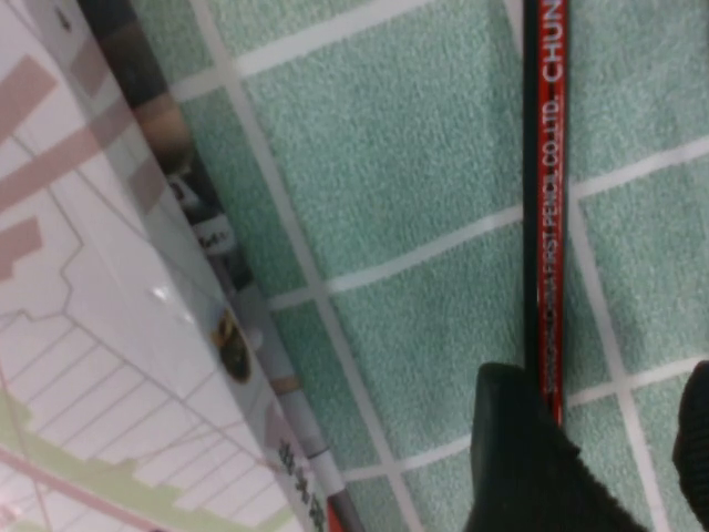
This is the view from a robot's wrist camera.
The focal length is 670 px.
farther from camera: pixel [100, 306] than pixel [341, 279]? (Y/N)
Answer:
N.
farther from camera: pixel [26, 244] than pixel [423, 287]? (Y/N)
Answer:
N.
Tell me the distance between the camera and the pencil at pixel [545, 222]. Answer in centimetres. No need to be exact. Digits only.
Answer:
11
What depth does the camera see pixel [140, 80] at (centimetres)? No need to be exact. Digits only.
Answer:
11
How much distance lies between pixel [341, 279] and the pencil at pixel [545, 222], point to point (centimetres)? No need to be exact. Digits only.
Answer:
4
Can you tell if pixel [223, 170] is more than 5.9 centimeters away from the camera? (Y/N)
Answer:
Y.
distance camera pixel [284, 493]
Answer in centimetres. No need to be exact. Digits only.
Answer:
11
